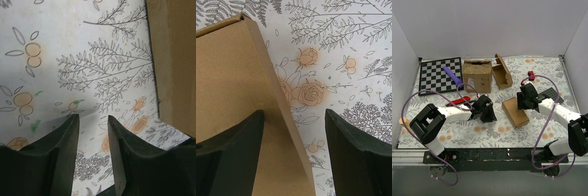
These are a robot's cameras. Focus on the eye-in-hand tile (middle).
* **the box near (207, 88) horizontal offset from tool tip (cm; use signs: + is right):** -7
